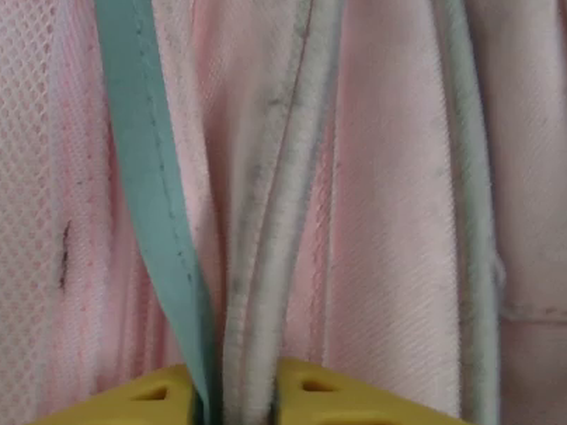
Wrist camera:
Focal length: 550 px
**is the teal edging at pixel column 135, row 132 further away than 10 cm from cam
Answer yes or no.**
no

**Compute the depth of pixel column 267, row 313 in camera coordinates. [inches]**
Its depth is about 3.1 in.

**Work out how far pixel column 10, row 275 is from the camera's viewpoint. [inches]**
Pixel column 10, row 275 sits about 3.5 in away.

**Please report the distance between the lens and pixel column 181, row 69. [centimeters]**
Around 8.8 cm.

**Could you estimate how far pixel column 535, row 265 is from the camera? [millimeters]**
123 mm or so.

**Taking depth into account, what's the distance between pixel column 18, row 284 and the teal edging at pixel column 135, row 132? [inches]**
That's roughly 1.3 in.

